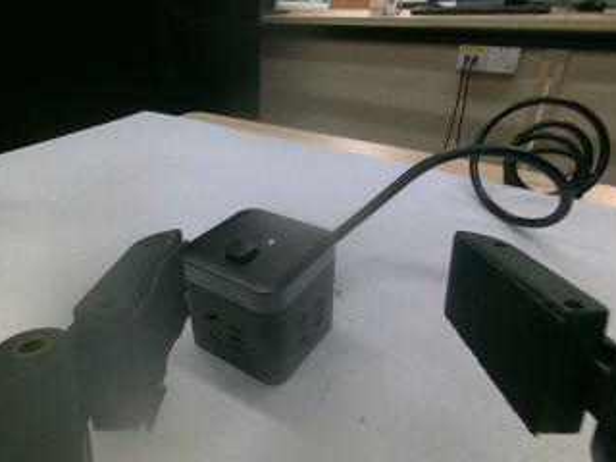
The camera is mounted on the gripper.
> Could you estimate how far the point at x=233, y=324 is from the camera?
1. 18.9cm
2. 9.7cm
1
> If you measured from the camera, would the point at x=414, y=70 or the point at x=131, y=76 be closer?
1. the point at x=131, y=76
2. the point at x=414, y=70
1
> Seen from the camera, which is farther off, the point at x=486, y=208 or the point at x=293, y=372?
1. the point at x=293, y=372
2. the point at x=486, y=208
2
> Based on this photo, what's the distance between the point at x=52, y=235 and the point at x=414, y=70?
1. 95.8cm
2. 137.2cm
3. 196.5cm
2
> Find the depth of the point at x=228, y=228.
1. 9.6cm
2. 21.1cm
2
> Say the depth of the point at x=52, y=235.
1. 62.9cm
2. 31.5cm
2
